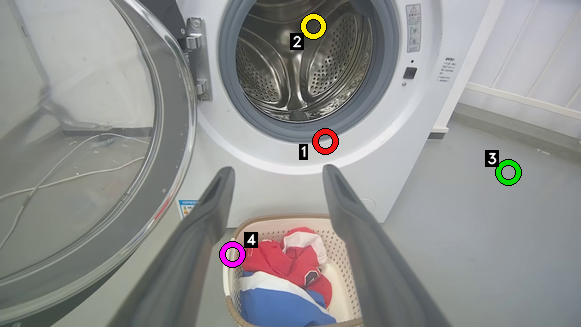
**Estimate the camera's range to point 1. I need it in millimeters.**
524 millimeters.

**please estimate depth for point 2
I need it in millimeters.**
709 millimeters.

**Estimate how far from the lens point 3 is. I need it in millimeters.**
1039 millimeters.

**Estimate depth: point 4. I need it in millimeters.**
461 millimeters.

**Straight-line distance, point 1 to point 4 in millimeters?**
320 millimeters.

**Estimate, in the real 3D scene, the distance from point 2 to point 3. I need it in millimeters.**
1147 millimeters.

